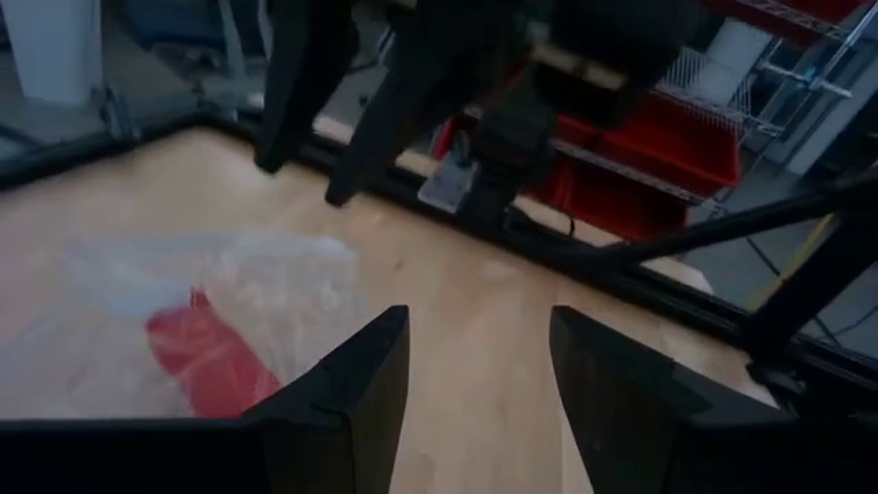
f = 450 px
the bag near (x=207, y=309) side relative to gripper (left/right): left
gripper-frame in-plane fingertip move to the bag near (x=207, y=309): 15.4cm to the left, then 7.1cm down
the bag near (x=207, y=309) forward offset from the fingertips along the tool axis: 14.5cm
